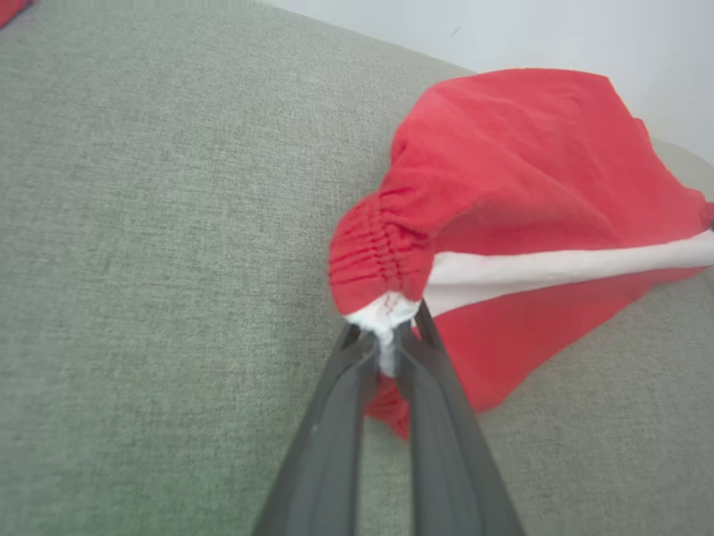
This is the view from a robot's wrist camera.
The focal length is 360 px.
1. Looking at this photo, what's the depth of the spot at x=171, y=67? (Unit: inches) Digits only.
8.0
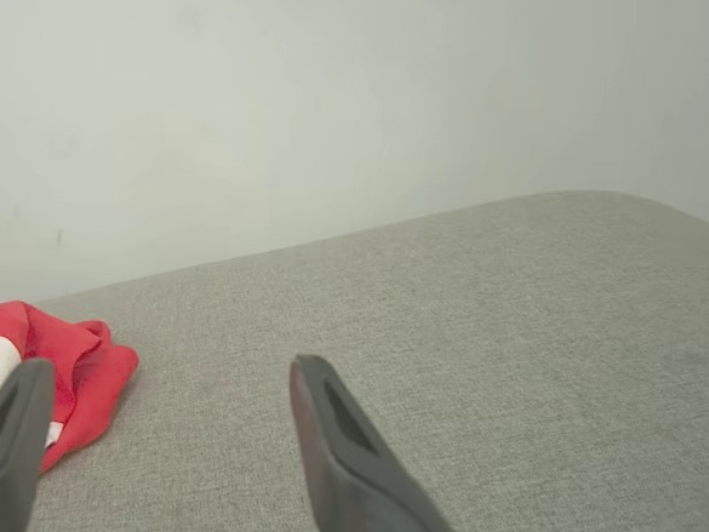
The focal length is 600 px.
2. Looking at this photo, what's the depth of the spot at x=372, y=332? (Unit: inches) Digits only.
13.0
